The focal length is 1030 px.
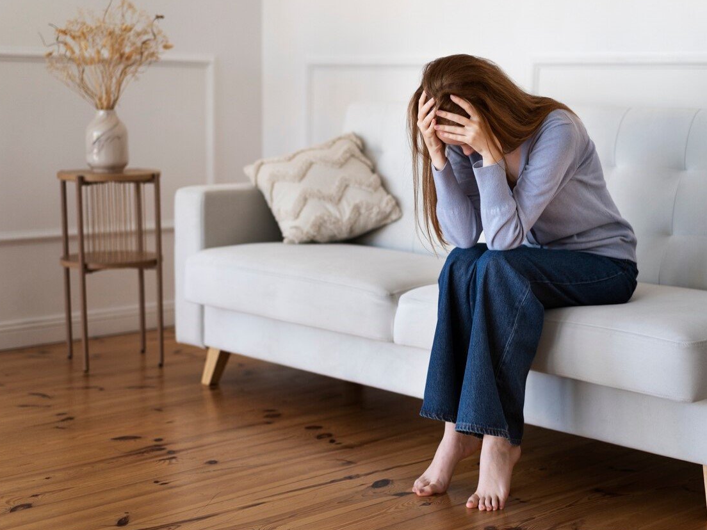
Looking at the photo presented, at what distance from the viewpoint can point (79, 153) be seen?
3.94 m

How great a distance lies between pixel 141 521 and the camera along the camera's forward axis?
217 cm

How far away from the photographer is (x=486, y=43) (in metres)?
3.63

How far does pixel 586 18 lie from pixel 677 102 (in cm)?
43

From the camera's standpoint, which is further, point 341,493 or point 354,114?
point 354,114

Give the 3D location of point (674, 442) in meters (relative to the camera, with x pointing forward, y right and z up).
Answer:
(2.19, 0.69, -0.38)

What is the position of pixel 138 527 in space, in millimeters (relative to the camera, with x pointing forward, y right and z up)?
(2133, -441, -540)

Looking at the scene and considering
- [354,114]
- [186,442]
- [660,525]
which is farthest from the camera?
[354,114]

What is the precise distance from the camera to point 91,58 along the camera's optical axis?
3.54 meters

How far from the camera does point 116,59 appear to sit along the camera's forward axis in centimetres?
359

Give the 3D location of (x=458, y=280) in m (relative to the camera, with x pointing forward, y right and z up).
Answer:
(2.31, 0.24, -0.03)

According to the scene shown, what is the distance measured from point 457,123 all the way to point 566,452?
948mm

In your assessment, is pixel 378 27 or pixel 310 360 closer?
pixel 310 360

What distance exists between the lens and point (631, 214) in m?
2.76

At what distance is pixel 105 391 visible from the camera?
323cm

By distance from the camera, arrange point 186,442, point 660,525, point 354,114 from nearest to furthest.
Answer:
point 660,525, point 186,442, point 354,114

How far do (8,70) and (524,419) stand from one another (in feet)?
7.67

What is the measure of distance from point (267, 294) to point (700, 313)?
1236 mm

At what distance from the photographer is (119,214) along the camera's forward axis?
400cm

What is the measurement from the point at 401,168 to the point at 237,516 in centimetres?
149

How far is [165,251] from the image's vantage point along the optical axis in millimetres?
4300

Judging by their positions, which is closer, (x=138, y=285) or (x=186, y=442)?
(x=186, y=442)

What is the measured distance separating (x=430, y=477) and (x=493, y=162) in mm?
728
